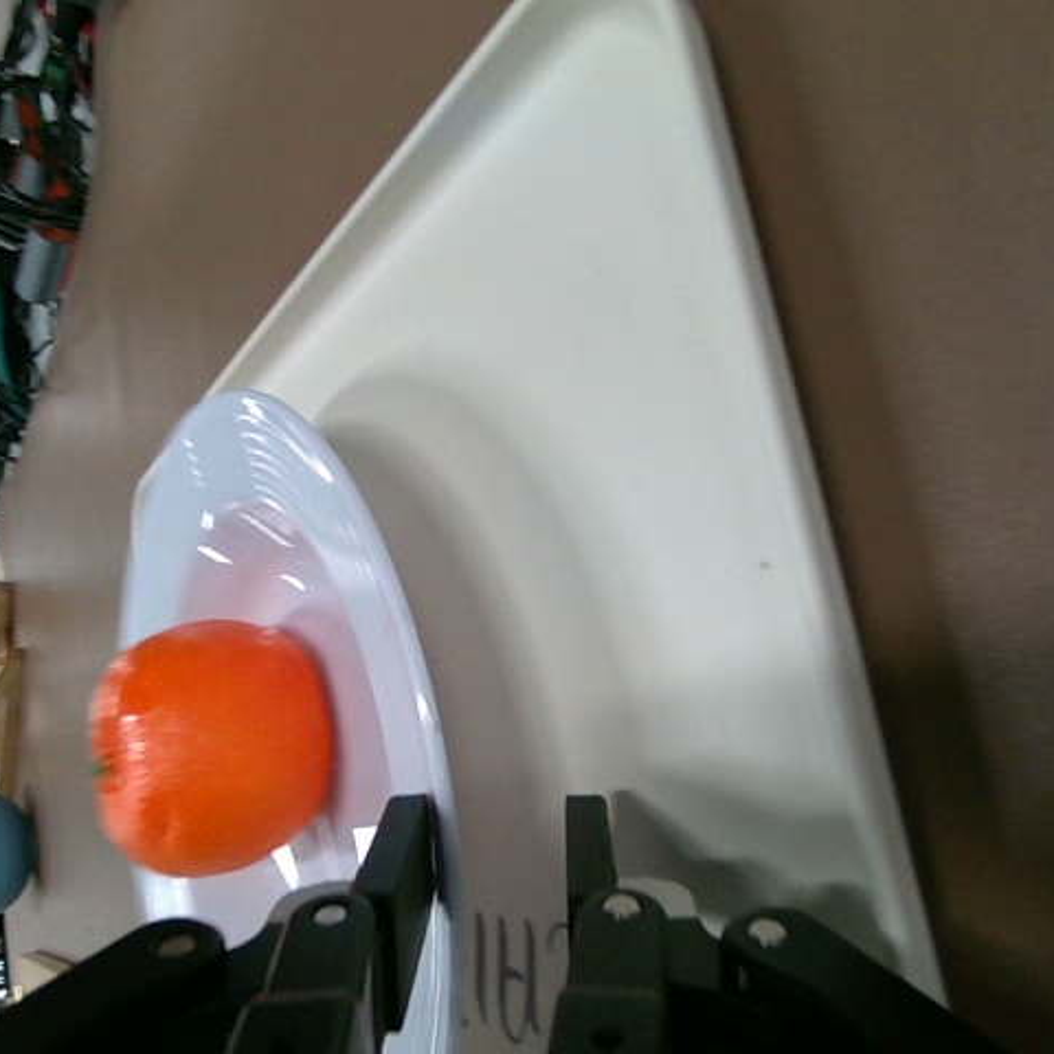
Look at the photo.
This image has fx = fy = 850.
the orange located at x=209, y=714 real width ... 64 millimetres
